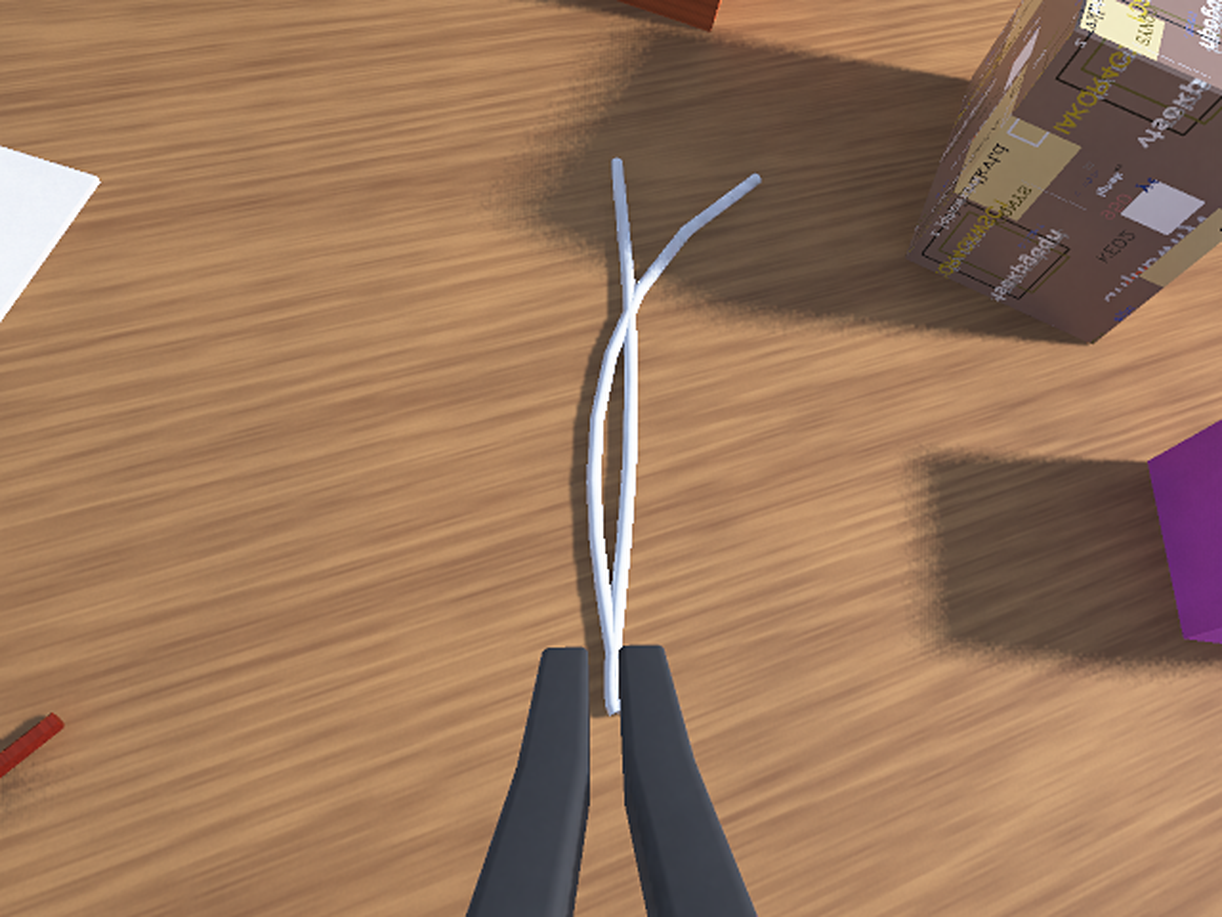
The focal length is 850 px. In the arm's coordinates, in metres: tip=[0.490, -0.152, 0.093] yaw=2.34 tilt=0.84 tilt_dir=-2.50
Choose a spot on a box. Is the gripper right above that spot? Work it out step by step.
Box: pixel (1083, 161)
Going straight down, the gripper lands at: (556, 733)
Offset right in the image ≈ 0.134 m
Offset up in the image ≈ 0.135 m
Image right, in the arm's axes = (cos(yaw), sin(yaw)) = (cos(2.34), sin(2.34)) = (-0.696, 0.718)
Image up, in the arm's axes = (-sin(yaw), cos(yaw)) = (-0.718, -0.696)
Move = offset right · image right + offset up · image up = 0.134 · (-0.696, 0.718) + 0.135 · (-0.718, -0.696) = (-0.190, 0.002) m
Target = tip + move = (0.490, -0.152) + (-0.190, 0.002) = (0.300, -0.150) m
Length of the move = √((-0.190)² + 0.002²) = 0.190 m
Lined up (within 0.02 m)? 0.190 ≥ 0.02, so no
